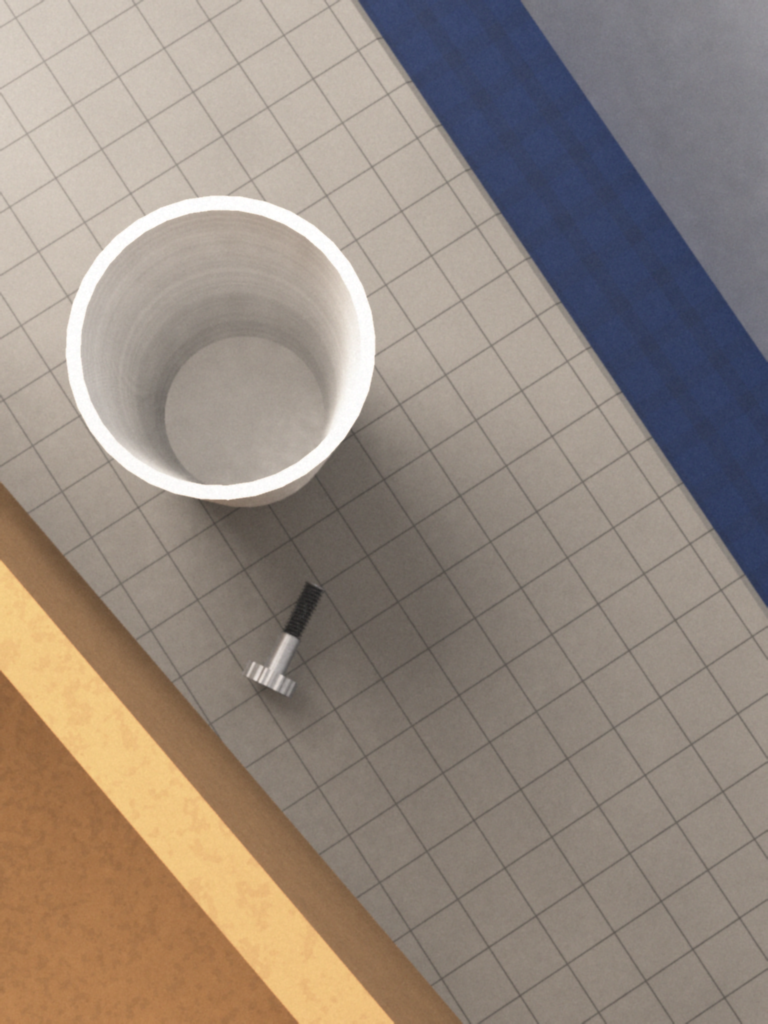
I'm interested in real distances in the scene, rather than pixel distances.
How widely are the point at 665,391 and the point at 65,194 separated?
68.8cm

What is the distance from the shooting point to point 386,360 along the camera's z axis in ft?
1.95

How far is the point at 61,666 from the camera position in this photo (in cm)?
36.5

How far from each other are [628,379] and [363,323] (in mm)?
760

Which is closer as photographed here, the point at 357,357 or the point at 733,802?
the point at 357,357

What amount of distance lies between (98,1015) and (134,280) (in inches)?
7.51

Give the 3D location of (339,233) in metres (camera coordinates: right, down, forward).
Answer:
(-0.012, -0.075, 0.599)

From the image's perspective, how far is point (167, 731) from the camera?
41.2cm

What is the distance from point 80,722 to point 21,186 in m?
0.27

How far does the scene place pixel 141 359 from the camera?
555 mm

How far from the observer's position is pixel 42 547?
0.52 meters

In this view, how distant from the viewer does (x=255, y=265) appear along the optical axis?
535mm

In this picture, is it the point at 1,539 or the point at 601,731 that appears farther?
the point at 601,731

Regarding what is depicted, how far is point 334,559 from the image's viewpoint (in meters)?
0.59

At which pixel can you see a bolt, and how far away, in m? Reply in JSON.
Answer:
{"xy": [286, 645], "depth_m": 0.575}

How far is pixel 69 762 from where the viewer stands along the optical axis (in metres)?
0.58

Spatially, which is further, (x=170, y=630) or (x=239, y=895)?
(x=170, y=630)

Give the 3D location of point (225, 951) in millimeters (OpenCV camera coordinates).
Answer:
(-41, 113, 573)
